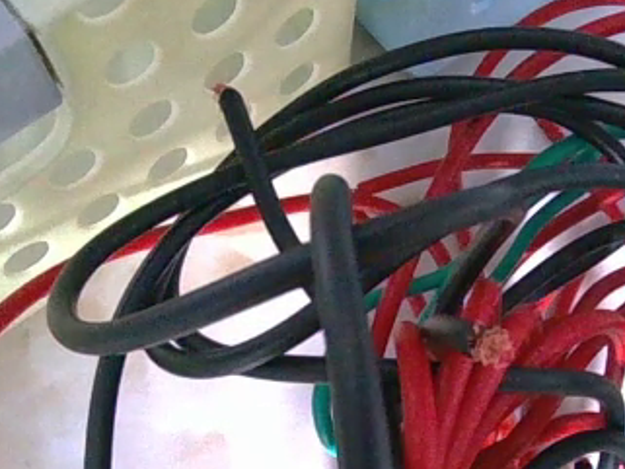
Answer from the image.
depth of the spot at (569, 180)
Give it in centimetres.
8.2
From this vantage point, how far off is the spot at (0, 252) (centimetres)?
13.0
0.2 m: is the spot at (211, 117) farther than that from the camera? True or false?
false
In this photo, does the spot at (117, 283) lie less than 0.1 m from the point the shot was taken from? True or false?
false
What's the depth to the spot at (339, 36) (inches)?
5.8
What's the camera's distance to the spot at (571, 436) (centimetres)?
9.8
